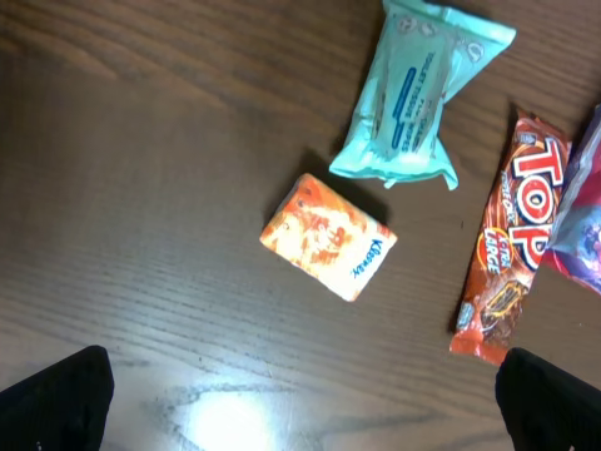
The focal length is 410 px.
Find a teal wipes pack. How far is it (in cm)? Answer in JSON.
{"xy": [418, 93], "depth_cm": 24.3}
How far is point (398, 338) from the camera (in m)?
0.30
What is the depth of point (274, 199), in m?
0.28
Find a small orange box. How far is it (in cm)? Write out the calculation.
Pixel: (328, 236)
Opposite edges: (280, 205), (376, 269)
Apparent span = √((376 − 280)² + (269 − 205)²) = 115 px
Physical span ≈ 7.3 cm
Distance = focal length × physical span / apparent span = 410 × 7.3 / 115 = 26.0 cm
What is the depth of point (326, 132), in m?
0.28
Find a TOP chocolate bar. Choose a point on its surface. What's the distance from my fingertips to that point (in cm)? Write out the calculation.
Where the fingertips would meet: pixel (298, 370), depth ≈ 9.5 cm
TOP chocolate bar: pixel (513, 238), depth ≈ 28.6 cm
Ahead = object depth − fingertip depth = 28.6 − 9.5 = 19.1 cm
Right of the fingertips ≈ 15.0 cm
Down from the fingertips ≈ -2.5 cm
Total distance = √(ahead² + right² + down²) = √(19.1² + 15.0² + (-2.5)²) = 24.4 cm
